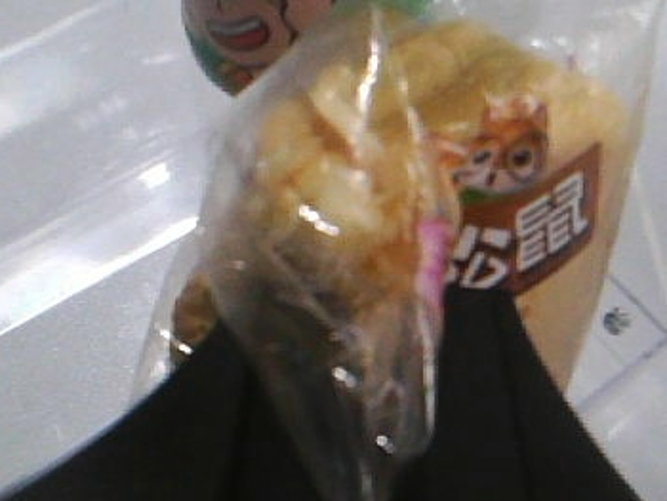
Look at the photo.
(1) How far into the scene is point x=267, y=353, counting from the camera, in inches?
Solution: 3.9 in
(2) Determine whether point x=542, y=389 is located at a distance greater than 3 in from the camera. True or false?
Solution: true
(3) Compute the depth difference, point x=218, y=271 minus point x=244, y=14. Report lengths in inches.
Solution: -4.0 in
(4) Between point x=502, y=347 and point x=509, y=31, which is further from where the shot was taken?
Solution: point x=509, y=31
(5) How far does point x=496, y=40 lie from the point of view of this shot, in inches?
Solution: 5.9 in
